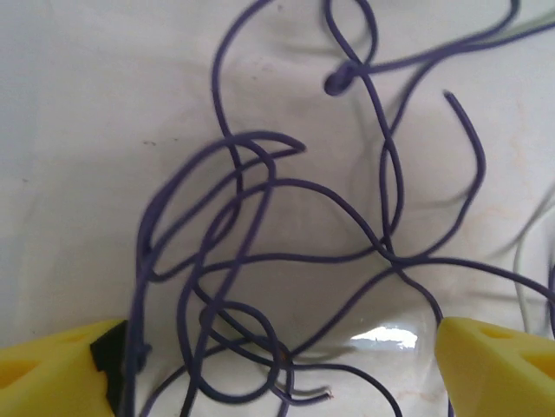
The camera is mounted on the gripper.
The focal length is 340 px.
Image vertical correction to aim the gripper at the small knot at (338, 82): Up
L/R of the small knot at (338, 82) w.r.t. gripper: Right
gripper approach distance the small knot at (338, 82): 2.7 centimetres
